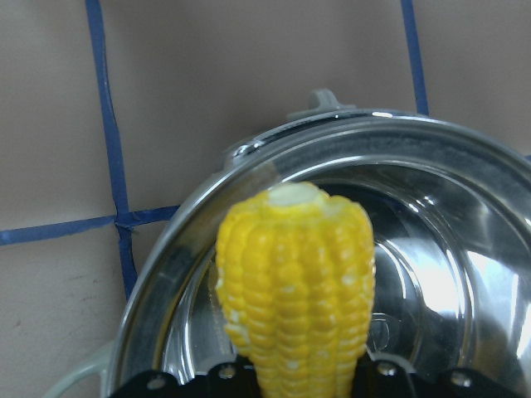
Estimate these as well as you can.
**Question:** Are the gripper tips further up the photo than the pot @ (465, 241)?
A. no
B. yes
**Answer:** A

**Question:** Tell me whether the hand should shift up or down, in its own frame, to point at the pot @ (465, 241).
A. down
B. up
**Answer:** B

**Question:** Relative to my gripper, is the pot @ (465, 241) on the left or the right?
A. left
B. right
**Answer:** B

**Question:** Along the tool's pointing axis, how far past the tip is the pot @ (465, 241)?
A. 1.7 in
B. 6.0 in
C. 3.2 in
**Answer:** C

